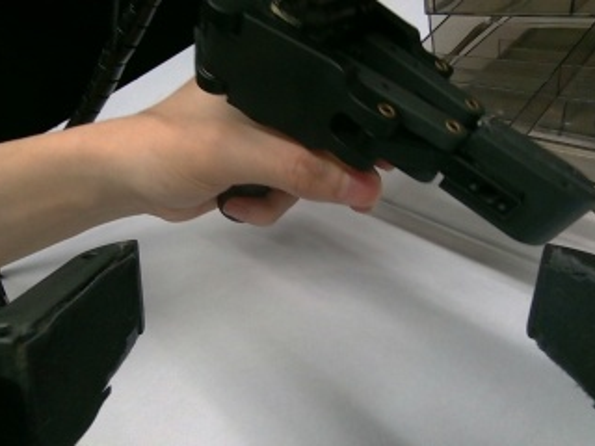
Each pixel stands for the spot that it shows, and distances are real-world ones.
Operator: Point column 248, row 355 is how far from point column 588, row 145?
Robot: They're about 213mm apart.
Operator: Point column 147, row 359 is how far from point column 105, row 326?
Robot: They're about 155mm apart.
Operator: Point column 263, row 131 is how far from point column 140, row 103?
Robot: They're about 415mm apart.
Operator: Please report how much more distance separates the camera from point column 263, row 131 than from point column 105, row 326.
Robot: Around 72mm, I think.
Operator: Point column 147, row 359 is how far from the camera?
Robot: 213mm or so.
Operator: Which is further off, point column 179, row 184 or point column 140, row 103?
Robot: Point column 140, row 103 is deeper.
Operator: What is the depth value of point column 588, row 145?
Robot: About 221mm from the camera.
